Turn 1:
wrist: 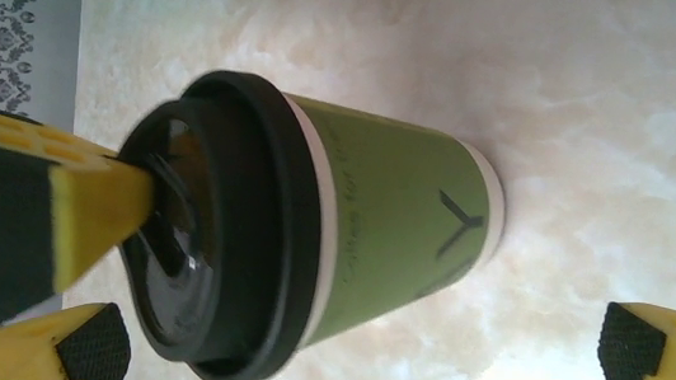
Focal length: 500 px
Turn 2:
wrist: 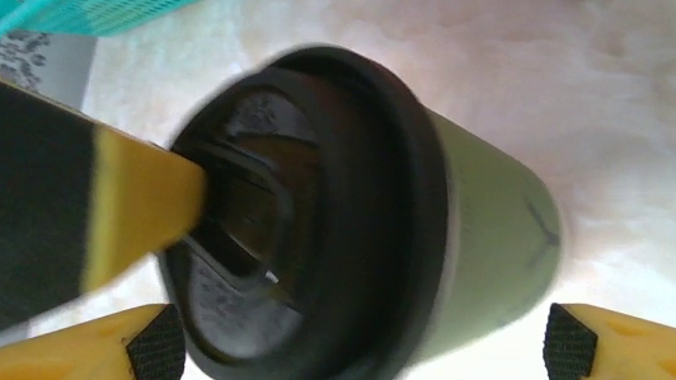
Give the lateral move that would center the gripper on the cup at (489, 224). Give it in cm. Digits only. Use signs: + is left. -3.3
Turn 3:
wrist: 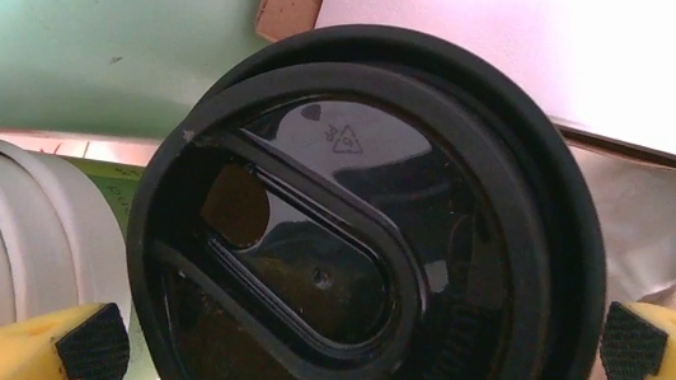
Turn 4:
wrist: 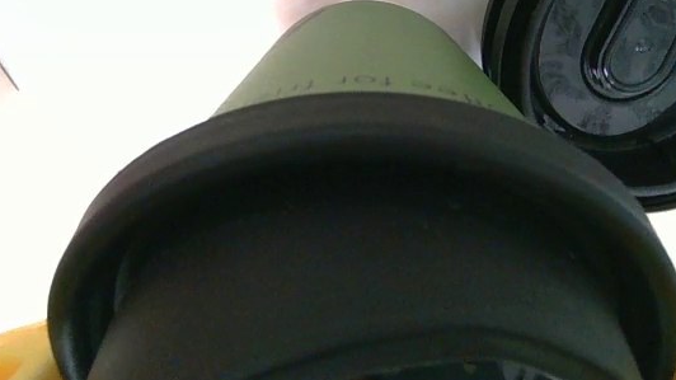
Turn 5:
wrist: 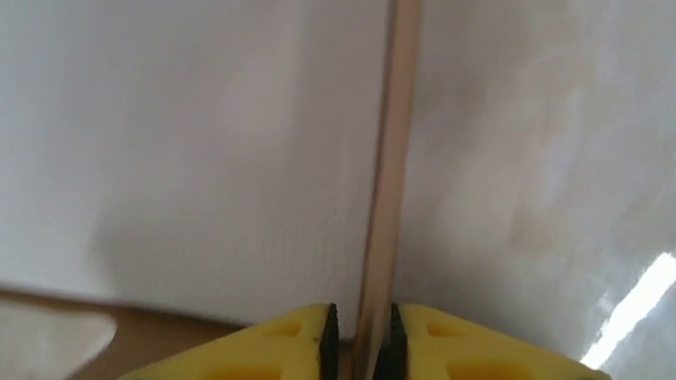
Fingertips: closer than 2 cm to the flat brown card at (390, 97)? No.
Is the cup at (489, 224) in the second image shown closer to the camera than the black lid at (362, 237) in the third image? No.
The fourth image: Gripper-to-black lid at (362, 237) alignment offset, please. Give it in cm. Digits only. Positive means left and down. (0.1, -3.7)
